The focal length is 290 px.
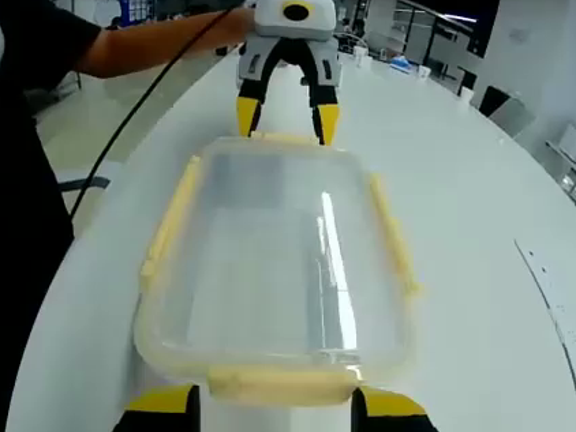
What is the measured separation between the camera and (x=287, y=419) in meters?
0.150

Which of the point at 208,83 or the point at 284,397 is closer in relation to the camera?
the point at 284,397

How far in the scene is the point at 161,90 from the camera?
3.030 meters

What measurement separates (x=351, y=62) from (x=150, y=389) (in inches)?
61.60

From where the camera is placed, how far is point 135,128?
7.034 feet

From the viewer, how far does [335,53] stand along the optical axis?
0.268 meters

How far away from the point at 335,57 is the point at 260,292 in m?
0.244

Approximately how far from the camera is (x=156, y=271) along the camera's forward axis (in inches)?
5.40

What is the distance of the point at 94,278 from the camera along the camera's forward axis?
209mm

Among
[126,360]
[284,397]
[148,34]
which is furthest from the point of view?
[148,34]

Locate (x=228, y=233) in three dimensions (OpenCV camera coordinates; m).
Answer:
(-0.056, 0.016, 0.268)

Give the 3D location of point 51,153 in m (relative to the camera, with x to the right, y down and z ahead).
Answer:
(-2.007, -0.659, 1.834)

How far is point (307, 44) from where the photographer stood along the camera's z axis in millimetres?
266

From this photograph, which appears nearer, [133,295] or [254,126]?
[133,295]

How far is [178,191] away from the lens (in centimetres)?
18.5

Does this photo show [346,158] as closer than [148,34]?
Yes

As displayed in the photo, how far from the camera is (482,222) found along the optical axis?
36.4cm

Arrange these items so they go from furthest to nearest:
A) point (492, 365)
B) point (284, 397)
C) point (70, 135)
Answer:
point (70, 135)
point (492, 365)
point (284, 397)

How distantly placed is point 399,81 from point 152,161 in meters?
1.201

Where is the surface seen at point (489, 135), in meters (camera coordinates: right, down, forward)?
(0.720, -0.326, 0.833)

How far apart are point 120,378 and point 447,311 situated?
0.924 ft

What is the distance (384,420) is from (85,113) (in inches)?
138.72

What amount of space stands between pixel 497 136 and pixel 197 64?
185.09 inches
